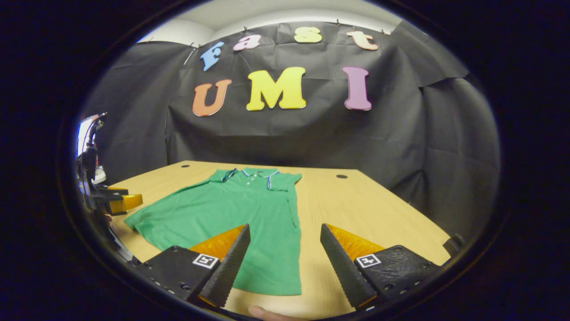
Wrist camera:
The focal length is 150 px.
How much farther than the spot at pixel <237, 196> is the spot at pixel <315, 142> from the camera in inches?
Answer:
13.7 inches.
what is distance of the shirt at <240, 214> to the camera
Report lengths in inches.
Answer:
12.3 inches.
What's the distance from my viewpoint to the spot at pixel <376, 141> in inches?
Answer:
26.3 inches.
